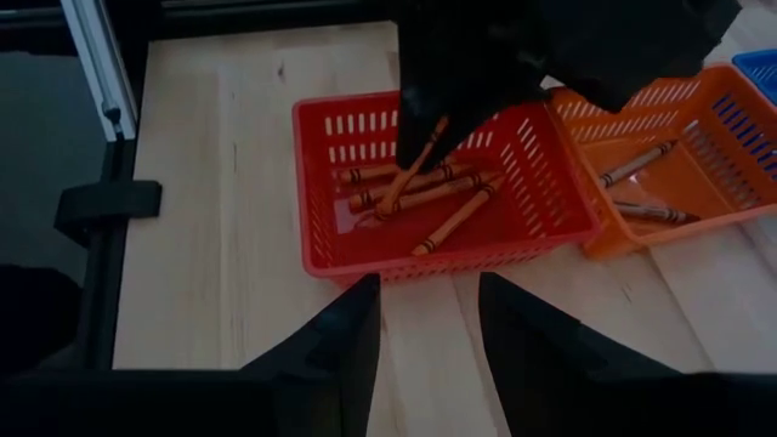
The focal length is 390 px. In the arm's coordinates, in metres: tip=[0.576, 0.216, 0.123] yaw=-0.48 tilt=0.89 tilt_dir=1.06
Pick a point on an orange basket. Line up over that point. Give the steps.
Orange basket: pixel (680, 121)
Spot straight below the gripper: (403, 367)
Offset right in the image ≈ 0.215 m
Offset up in the image ≈ 0.178 m
Image right, in the arm's axes = (cos(yaw), sin(yaw)) = (cos(-0.48), sin(-0.48)) = (0.887, -0.462)
Image up, in the arm's axes = (-sin(yaw), cos(yaw)) = (0.462, 0.887)
Move = offset right × image right + offset up × image up = 0.215 × (0.887, -0.462) + 0.178 × (0.462, 0.887) = (0.273, 0.059) m
Target = tip + move = (0.576, 0.216) + (0.273, 0.059) = (0.849, 0.275) m
Length of the move = √(0.273² + 0.059²) = 0.279 m
Lined up already (within 0.02 m)? 0.279 ≥ 0.02, so no
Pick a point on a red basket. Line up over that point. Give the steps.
Red basket: pixel (328, 182)
Spot straight below the gripper: (403, 367)
Offset right in the image ≈ -0.049 m
Offset up in the image ≈ 0.114 m
Image right, in the arm's axes = (cos(yaw), sin(yaw)) = (cos(-0.48), sin(-0.48)) = (0.887, -0.462)
Image up, in the arm's axes = (-sin(yaw), cos(yaw)) = (0.462, 0.887)
Move = offset right × image right + offset up × image up = -0.049 × (0.887, -0.462) + 0.114 × (0.462, 0.887) = (0.009, 0.124) m
Target = tip + move = (0.576, 0.216) + (0.009, 0.124) = (0.585, 0.340) m
Length of the move = √(0.009² + 0.124²) = 0.124 m
Lined up already (within 0.02 m)? 0.124 ≥ 0.02, so no
